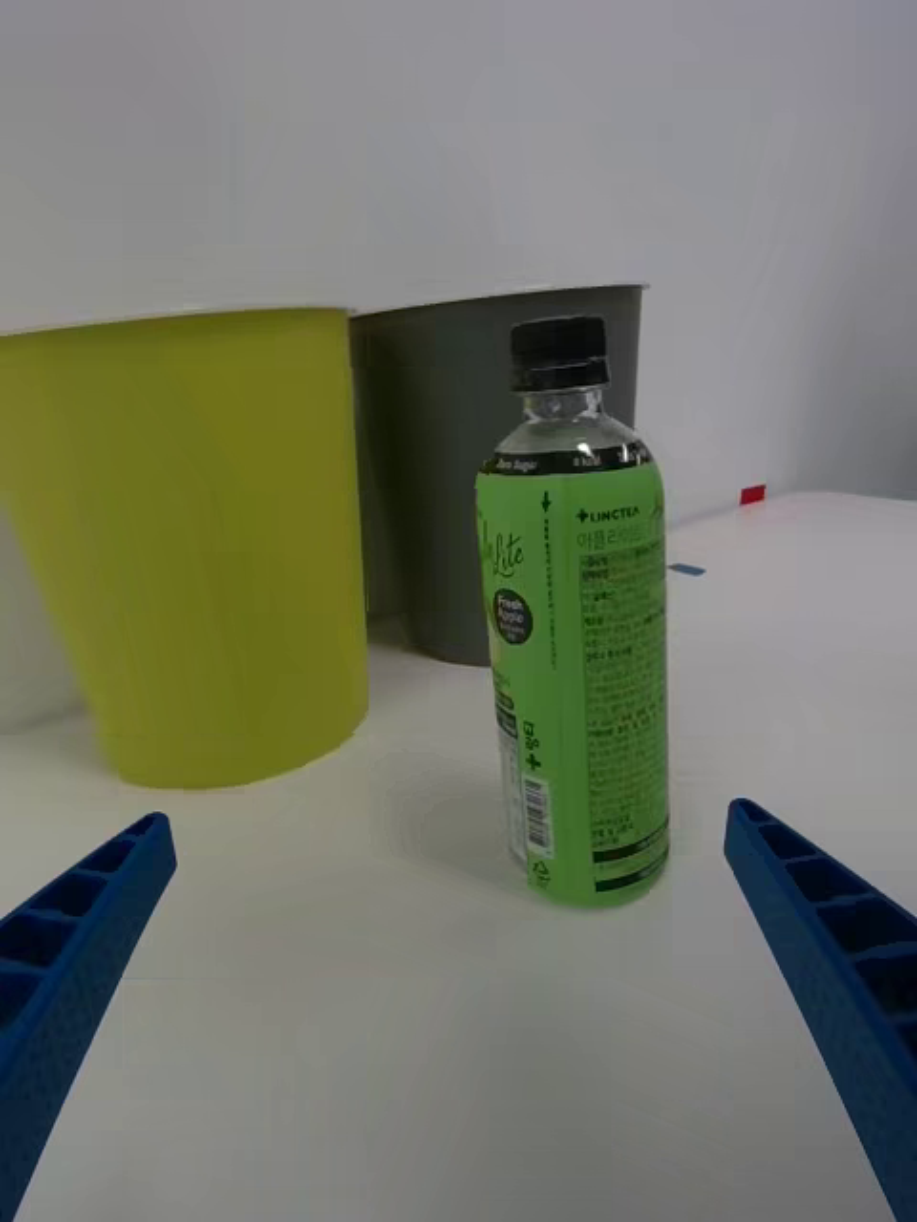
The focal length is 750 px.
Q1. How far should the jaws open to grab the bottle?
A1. Probably around 58 millimeters.

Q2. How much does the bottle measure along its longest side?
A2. About 201 millimeters.

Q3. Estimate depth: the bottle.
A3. Estimated at 227 millimeters.

